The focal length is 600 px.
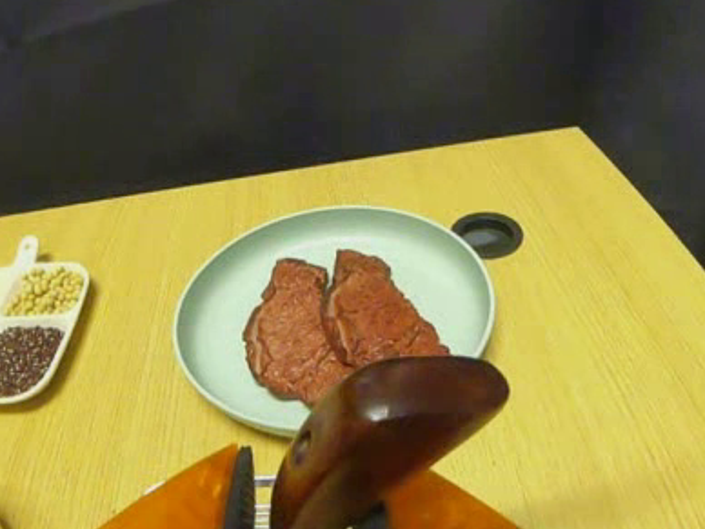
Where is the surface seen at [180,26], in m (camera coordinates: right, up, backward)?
(-0.165, 0.262, -0.509)

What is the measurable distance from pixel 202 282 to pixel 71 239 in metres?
0.176

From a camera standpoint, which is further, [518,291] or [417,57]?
[417,57]

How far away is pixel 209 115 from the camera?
1.872 ft

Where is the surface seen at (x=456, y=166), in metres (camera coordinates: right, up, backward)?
(0.088, 0.091, -0.475)

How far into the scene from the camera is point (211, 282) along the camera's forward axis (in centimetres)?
38.1

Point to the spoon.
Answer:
(357, 449)

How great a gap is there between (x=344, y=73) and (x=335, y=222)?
24.1 cm

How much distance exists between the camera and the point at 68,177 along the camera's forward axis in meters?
0.586

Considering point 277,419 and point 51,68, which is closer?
point 277,419

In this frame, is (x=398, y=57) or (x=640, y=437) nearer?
(x=640, y=437)

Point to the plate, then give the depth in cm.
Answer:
(456,259), 35.0 cm

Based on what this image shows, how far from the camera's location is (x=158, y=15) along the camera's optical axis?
49.8 cm

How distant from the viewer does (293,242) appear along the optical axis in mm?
406

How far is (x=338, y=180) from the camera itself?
0.482m

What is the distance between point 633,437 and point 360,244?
0.223m

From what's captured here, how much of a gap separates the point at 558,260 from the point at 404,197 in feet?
0.452

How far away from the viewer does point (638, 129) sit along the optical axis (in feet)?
1.891

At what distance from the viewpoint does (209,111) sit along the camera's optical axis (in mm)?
568
